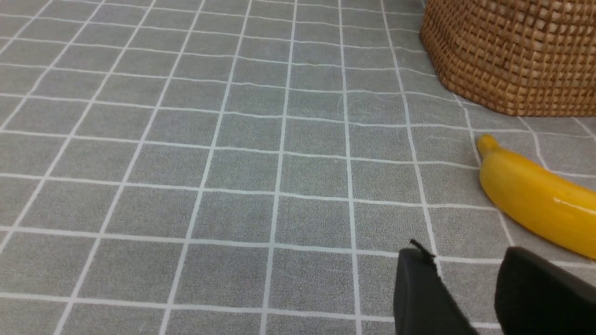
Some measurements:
Operator: As seen in the photo, which lies farther from the camera: the point at [341, 46] or the point at [122, 103]? Answer in a sentence.
Robot: The point at [341, 46] is farther.
Operator: Relative to the camera, is the point at [472, 28] nearer than the point at [348, 22]? (yes/no)
Robot: Yes.
Operator: I need to know which of the point at [519, 112] and the point at [111, 249] is farther from the camera. Answer in a sentence.
Robot: That would be the point at [519, 112].
Operator: The point at [5, 130] is less than 20 inches from camera, true? (yes/no)
Robot: Yes.
Operator: what's the real distance the point at [519, 112] to the point at [348, 22]
Answer in a sentence.
Robot: That's roughly 7.6 inches.
Operator: Straight-line distance, the point at [122, 103] to the point at [341, 46]? Tell me briefly.
Robot: roughly 8.0 inches
